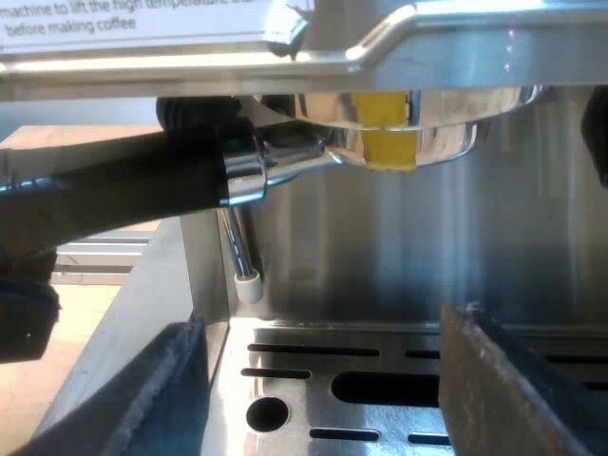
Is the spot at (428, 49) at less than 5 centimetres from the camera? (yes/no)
no

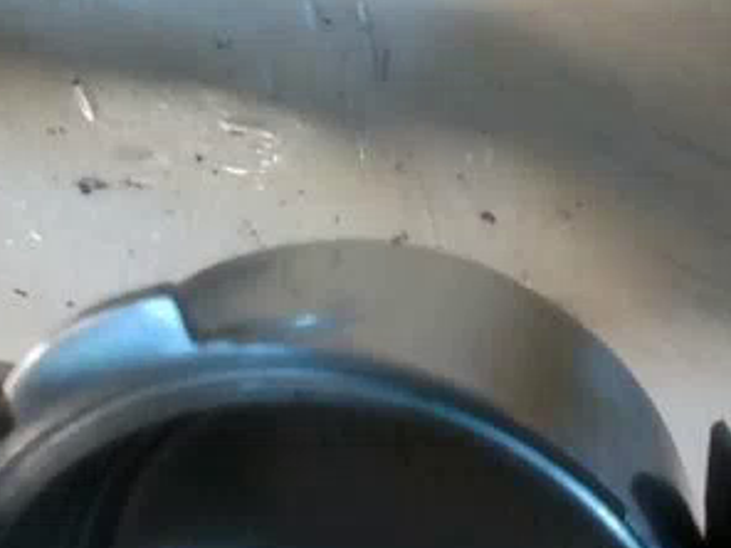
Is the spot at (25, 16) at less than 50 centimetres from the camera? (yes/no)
yes

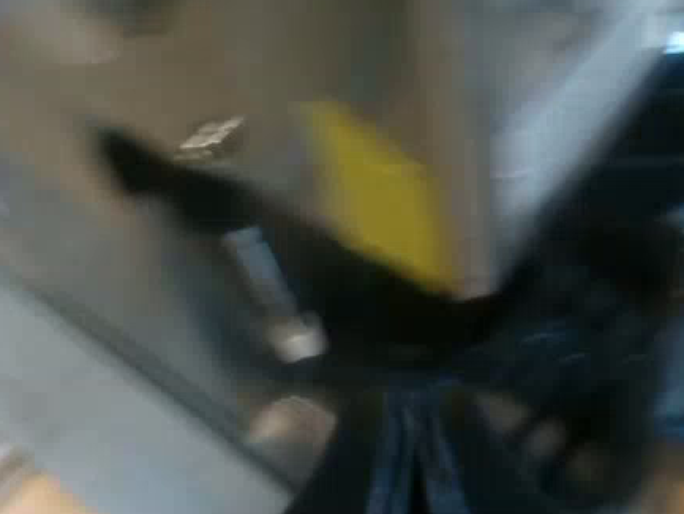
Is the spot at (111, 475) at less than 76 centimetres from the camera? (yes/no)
yes

